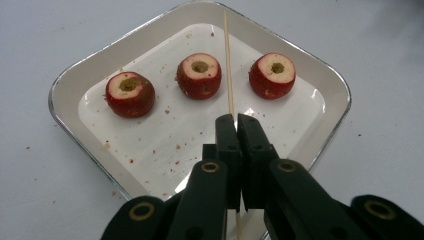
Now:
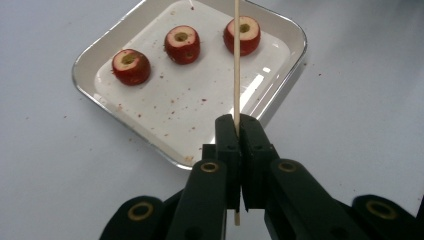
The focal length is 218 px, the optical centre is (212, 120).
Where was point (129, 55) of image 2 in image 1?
[131, 80]
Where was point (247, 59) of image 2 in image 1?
[275, 104]
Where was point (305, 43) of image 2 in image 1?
[349, 98]
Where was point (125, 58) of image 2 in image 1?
[125, 82]
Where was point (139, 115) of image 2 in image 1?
[131, 160]
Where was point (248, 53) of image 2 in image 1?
[277, 98]
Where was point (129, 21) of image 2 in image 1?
[136, 37]
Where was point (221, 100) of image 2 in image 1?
hidden
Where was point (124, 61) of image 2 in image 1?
[123, 86]
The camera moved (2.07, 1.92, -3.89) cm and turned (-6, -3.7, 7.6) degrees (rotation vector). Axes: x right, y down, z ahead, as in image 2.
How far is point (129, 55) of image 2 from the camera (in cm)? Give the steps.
Same point in image 1: (131, 80)
Lens distortion: small
Corrected for the turn = (131, 80) rotated by (6, 3.7, -7.6) degrees = (139, 67)
Disparity in y = 67 − 55 = 12 px
Pixels from centre = 67 − 120 = -53 px
Depth = (focal length × move down − pixels from centre × move ahead) ÷ disparity = (218 × 1.92 − (-53) × (-3.89)) ÷ 12 = (418.56 − 206.17) ÷ 12 = 212.39 ÷ 12 = 17.7 cm
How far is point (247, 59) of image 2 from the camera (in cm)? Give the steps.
Same point in image 1: (275, 104)
Lens distortion: small
Corrected for the turn = (275, 104) rotated by (6, 3.7, -7.6) degrees = (287, 71)
Disparity in x = 287 − 247 = 40 px
Pixels from centre = 287 − 212 = 75 px
Depth = (focal length × move right − pixels from centre × move ahead) ÷ disparity = (218 × 2.07 − 75 × (-3.89)) ÷ 40 = (451.26 − (-291.75)) ÷ 40 = 743.01 ÷ 40 = 18.6 cm
